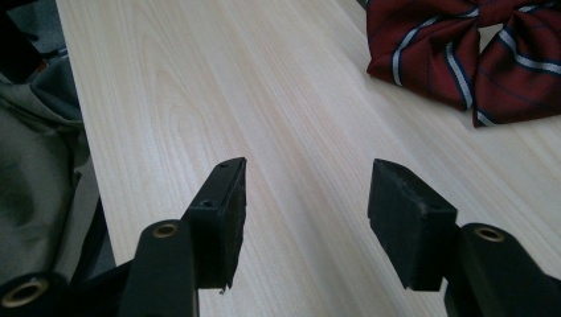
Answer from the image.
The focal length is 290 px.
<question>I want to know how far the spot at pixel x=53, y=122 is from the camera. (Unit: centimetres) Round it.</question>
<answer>30 centimetres or so.</answer>
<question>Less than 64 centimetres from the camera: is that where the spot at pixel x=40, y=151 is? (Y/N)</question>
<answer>Y</answer>
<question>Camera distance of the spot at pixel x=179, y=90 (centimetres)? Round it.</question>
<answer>Roughly 22 centimetres from the viewpoint.</answer>
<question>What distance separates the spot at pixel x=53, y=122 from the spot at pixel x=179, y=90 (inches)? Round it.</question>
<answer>My estimate is 7 inches.</answer>
